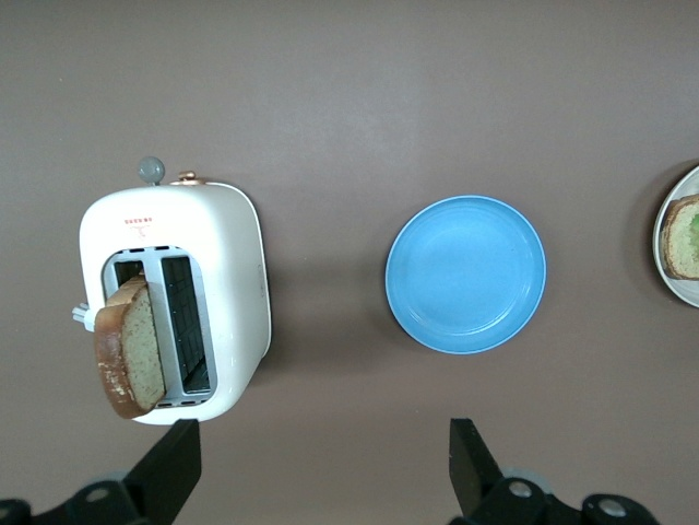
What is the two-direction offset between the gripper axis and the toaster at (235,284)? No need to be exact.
99 millimeters left, 26 millimeters up
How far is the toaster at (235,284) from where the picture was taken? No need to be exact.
about 391 millimeters
